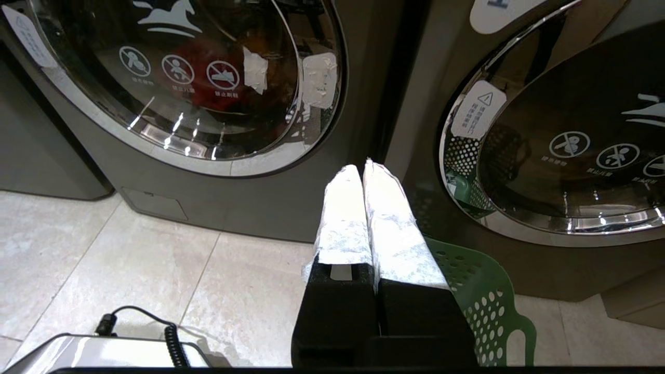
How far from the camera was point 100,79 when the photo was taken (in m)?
0.606

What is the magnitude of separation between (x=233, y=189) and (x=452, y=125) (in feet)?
1.726

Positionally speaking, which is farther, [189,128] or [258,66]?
[189,128]

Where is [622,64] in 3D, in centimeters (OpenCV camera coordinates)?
(35.5, -14.8, 40.4)

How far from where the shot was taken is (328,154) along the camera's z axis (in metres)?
0.665

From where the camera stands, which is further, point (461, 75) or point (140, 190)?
point (140, 190)

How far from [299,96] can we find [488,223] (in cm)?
45.4

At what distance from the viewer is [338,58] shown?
0.492 m

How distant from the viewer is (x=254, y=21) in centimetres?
47.3

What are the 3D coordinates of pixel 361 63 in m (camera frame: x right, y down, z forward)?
(0.043, -0.181, 0.495)

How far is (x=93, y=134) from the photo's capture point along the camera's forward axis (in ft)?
2.397

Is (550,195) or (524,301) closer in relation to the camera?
(550,195)

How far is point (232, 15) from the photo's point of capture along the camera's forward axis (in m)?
0.473

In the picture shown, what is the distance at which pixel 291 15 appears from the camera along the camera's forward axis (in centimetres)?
45.4

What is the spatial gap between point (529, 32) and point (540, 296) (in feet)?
2.668

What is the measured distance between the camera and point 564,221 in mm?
643

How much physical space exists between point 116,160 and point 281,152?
1.416 feet

